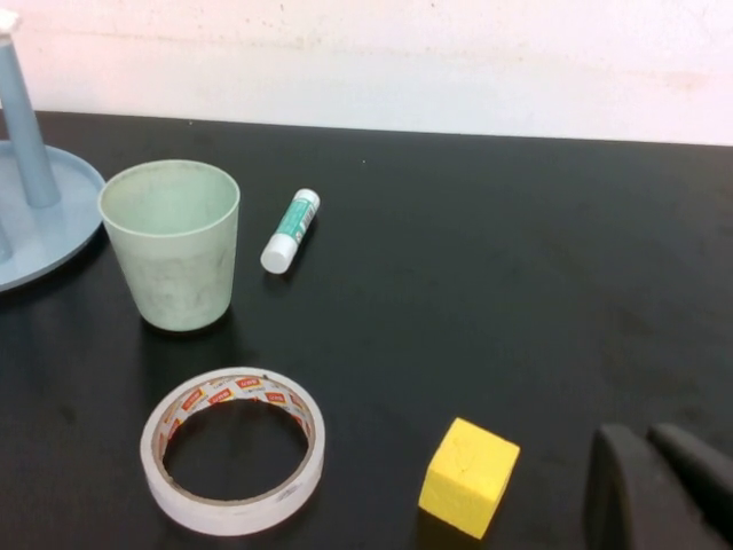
Q1. 2.4 centimeters: is the yellow cube wider than that?
A1. yes

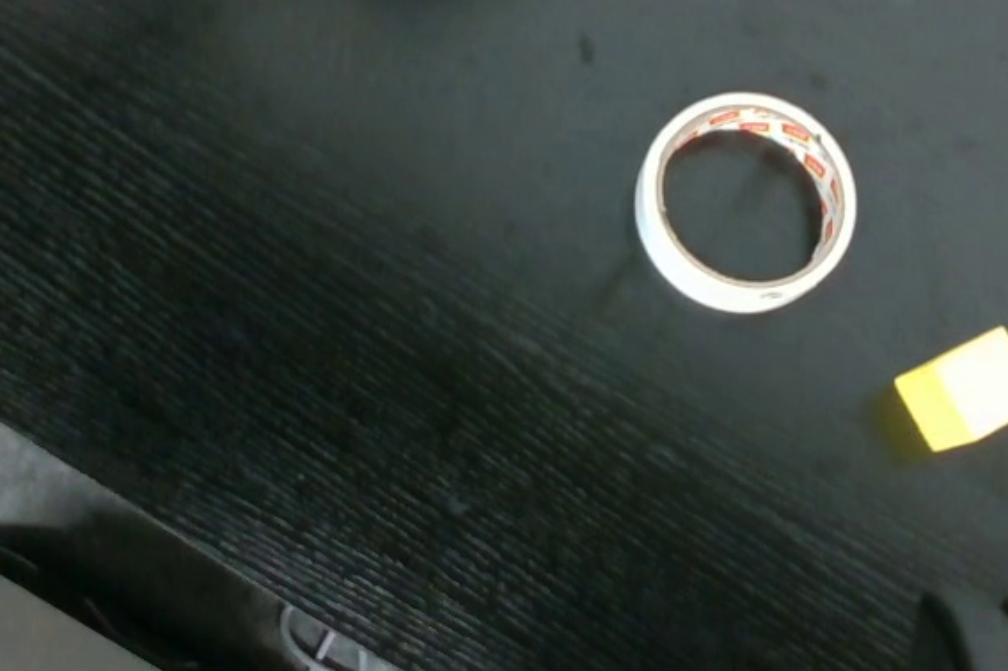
Q2. 23 centimeters: is the tape roll wider than that?
A2. no

